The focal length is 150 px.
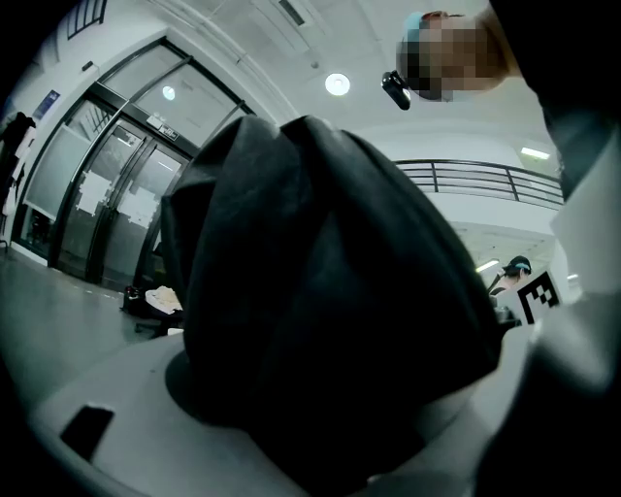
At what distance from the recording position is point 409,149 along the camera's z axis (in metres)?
2.292

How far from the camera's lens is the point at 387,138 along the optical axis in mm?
2605

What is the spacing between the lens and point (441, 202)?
164.7 centimetres

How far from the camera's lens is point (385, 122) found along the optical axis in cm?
247.0

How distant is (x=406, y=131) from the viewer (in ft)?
7.725

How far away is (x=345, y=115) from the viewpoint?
2655 millimetres
